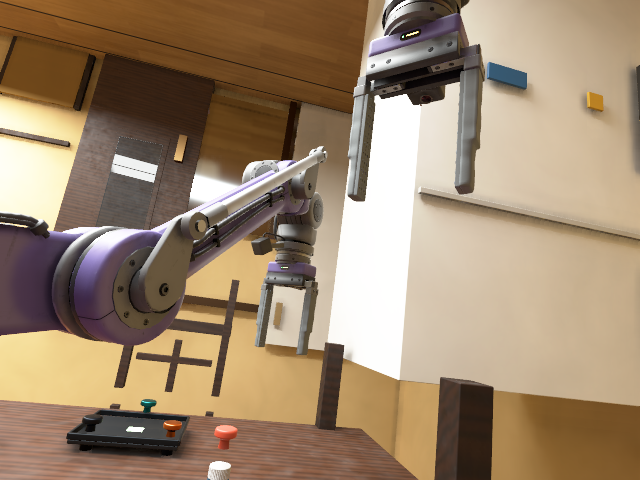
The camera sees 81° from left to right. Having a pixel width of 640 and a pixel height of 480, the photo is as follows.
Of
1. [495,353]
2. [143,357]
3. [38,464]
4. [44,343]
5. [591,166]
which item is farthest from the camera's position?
[44,343]

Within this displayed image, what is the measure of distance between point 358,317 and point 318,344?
4.432 feet

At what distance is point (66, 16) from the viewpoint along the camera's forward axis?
2.177 meters

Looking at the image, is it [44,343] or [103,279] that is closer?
[103,279]

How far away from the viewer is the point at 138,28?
7.205ft

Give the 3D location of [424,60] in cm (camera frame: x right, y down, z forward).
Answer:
(8.7, -14.9, 31.3)

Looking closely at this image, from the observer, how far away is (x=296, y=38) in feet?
6.926

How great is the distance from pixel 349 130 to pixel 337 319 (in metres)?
1.773

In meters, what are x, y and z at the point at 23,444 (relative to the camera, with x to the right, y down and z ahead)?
(-0.558, 0.385, 0.709)

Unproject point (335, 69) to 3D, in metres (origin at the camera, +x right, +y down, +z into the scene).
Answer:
(0.095, -1.050, 2.322)

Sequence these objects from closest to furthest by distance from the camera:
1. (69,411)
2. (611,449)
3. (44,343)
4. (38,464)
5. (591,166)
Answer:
(38,464), (69,411), (591,166), (611,449), (44,343)

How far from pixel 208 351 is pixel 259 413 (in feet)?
1.633

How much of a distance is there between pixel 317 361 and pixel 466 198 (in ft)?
6.019

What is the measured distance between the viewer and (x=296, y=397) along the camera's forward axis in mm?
2405

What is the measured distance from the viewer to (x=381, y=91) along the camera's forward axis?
35.9 cm

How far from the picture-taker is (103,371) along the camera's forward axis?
2191 mm

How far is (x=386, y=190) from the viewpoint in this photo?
109.5 centimetres

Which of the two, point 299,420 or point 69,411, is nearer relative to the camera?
point 69,411

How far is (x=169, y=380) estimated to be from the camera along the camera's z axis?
164.0 centimetres

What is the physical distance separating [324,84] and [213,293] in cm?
154.0

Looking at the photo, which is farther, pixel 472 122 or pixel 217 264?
pixel 217 264

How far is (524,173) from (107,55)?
2632 mm

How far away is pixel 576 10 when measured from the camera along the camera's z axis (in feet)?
3.786
